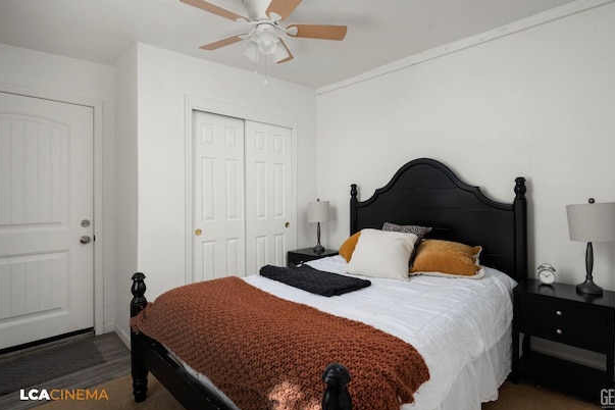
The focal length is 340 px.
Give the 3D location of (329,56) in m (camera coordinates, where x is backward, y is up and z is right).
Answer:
(-3.14, 1.37, 0.21)

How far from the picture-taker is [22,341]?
293cm

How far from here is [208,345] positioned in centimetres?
149

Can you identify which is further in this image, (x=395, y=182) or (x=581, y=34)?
(x=395, y=182)

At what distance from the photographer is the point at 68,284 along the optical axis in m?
3.15

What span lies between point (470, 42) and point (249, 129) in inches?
84.3

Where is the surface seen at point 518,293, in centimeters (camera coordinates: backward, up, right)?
(-218, -57, 136)

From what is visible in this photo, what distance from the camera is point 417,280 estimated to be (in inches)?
91.1

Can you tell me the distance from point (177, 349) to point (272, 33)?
194 cm

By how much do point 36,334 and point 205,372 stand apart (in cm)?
246

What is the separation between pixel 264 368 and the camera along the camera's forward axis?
123 centimetres

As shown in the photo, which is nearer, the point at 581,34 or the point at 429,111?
the point at 581,34

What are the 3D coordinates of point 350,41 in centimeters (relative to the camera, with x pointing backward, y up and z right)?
(-282, 136, 36)

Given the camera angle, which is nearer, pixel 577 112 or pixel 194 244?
pixel 577 112

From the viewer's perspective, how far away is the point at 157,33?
2641mm

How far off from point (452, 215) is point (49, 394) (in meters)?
3.15

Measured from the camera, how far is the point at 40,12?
2.34 m

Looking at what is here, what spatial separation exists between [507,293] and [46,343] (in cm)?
373

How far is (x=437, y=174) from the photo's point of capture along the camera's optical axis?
297 centimetres

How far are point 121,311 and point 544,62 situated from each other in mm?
3999

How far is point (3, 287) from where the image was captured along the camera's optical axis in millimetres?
2857
